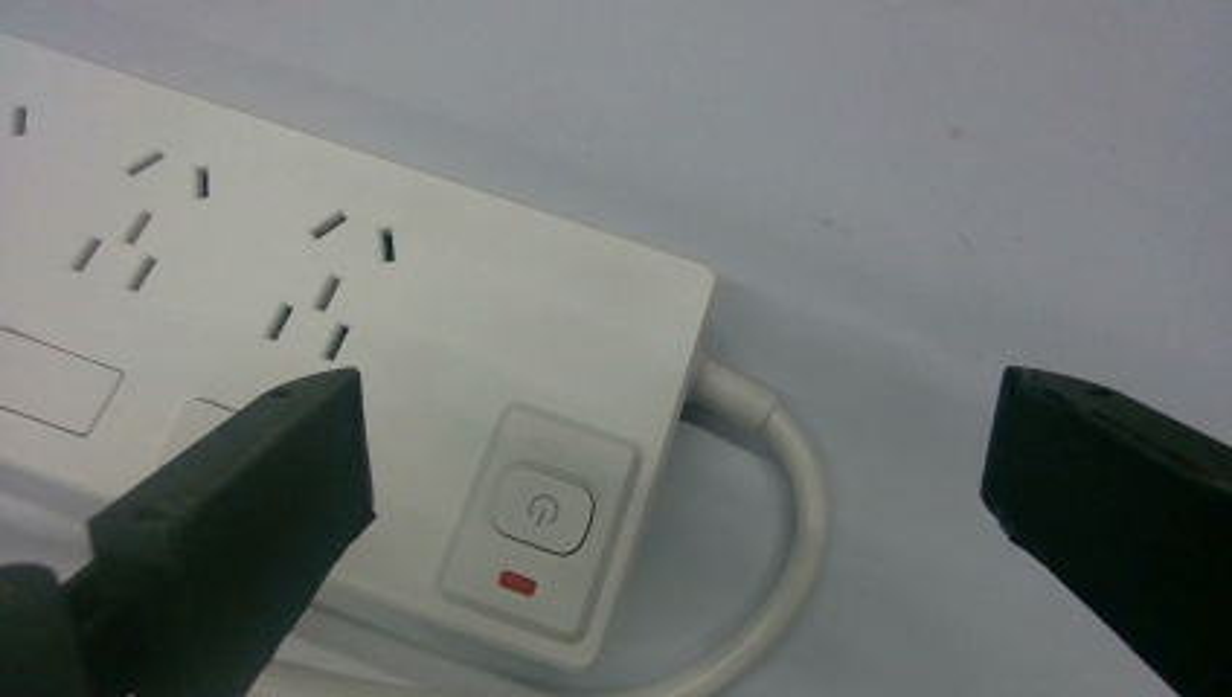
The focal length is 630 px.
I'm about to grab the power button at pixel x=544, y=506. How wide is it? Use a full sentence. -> In reality, the power button at pixel x=544, y=506 is 0.013 meters wide.
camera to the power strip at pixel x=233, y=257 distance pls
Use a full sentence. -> Relative to the camera, the power strip at pixel x=233, y=257 sits at a depth of 0.132 meters.
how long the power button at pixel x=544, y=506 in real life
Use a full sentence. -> The actual length of the power button at pixel x=544, y=506 is close to 0.018 meters.
